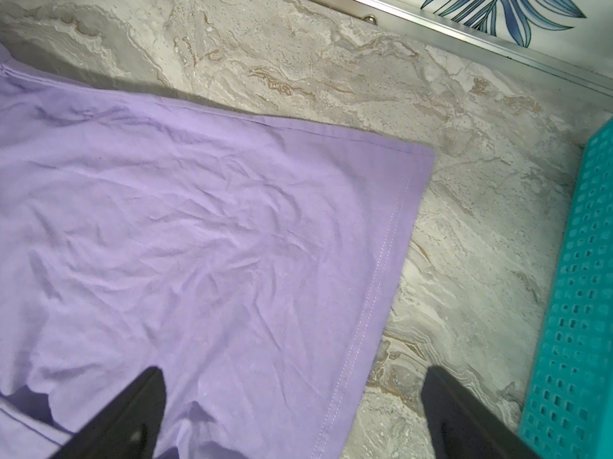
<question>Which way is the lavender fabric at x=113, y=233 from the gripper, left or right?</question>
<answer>Left, that's it.</answer>
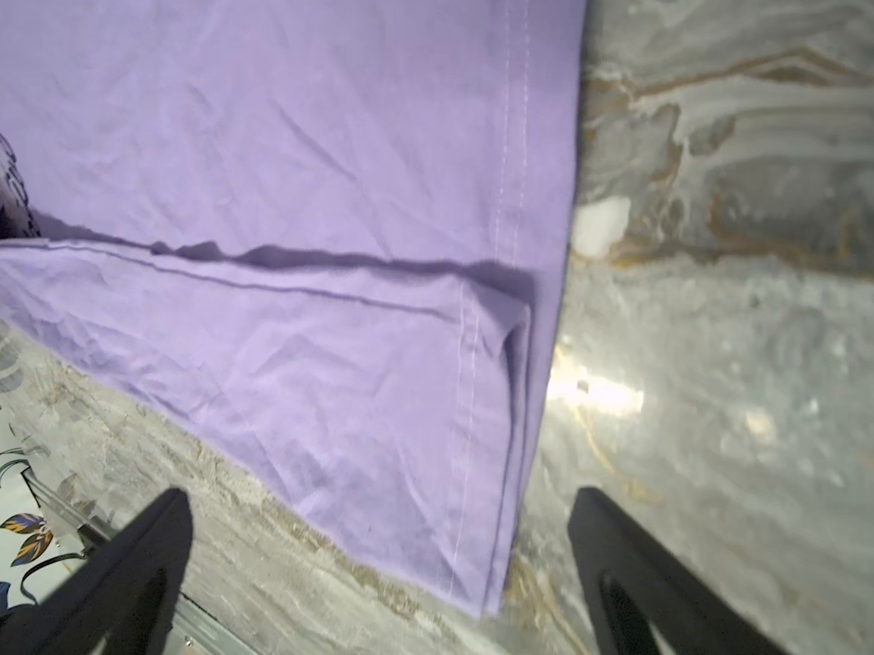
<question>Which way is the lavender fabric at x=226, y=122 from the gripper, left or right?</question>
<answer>Left, that's it.</answer>
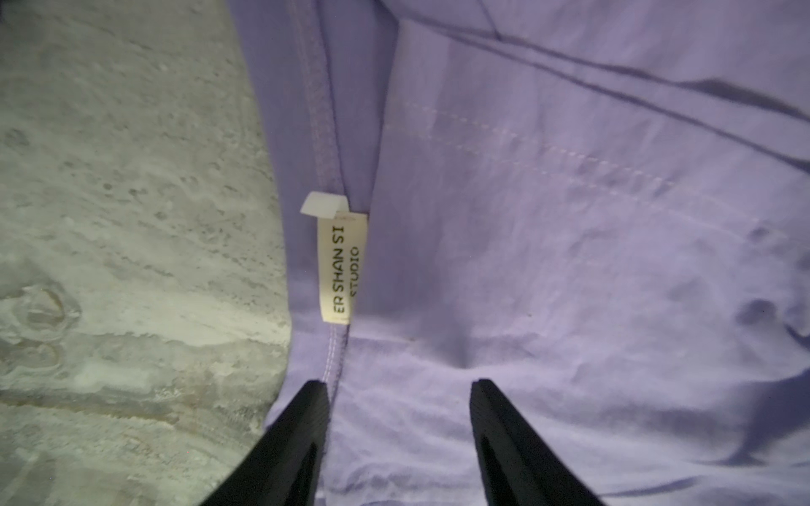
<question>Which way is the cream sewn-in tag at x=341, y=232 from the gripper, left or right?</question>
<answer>Left, that's it.</answer>
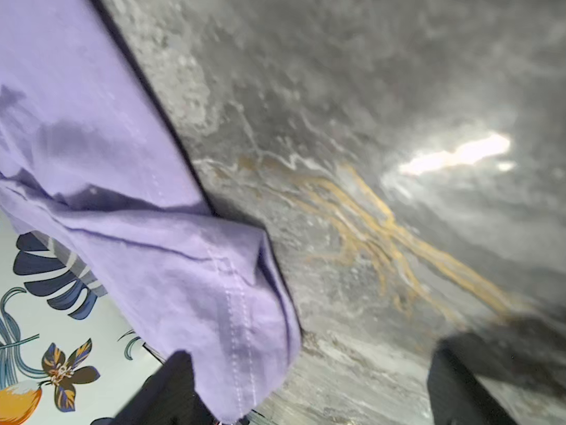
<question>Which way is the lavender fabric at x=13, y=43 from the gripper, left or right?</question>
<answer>Left, that's it.</answer>
